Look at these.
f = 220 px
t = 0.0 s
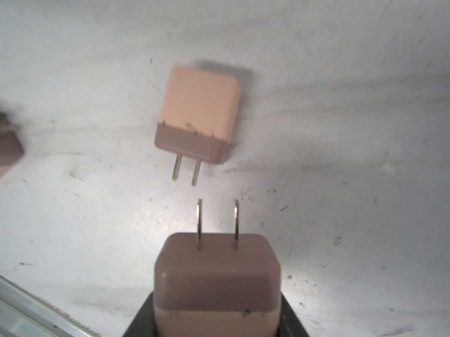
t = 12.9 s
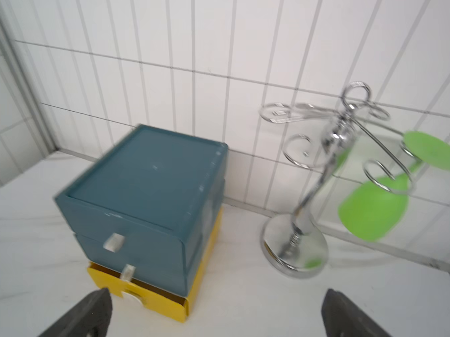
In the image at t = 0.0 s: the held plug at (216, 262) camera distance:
70 millimetres
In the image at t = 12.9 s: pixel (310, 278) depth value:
472 millimetres
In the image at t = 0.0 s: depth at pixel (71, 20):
162 millimetres
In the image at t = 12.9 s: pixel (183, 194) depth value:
315 millimetres
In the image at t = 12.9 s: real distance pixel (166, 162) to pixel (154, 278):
169 millimetres
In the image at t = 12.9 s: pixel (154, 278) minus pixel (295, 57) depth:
-86 millimetres
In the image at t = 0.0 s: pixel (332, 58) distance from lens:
133 millimetres
